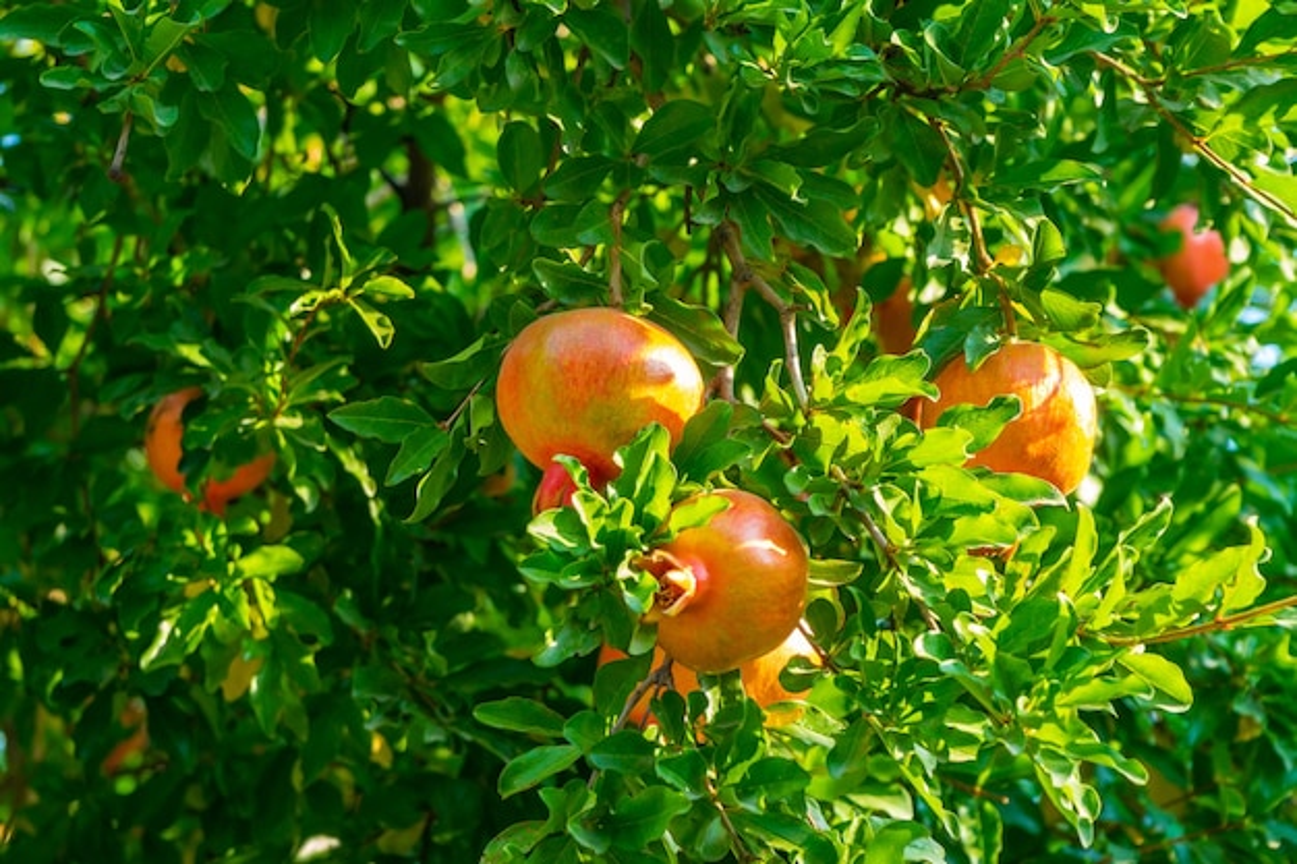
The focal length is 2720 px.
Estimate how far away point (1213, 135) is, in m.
1.295
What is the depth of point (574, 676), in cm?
157.8
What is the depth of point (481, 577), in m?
1.548
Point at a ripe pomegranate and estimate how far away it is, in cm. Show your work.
Pixel: (748, 672)
Endpoints: (599, 664), (819, 664)
Span in the image = 819 − 599 = 220 px
Actual span ≈ 9.4 cm
Depth = focal length × actual span ÷ span in the image = 2720 × 9.4 ÷ 220 = 116.2 cm
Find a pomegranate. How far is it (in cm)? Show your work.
Pixel: (730, 585)
Endpoints: (684, 664), (773, 508)
Span in the image = √((773 − 684)² + (664 − 508)²) = 180 px
Actual span ≈ 7.0 cm
Depth = focal length × actual span ÷ span in the image = 2720 × 7.0 ÷ 180 = 105.8 cm
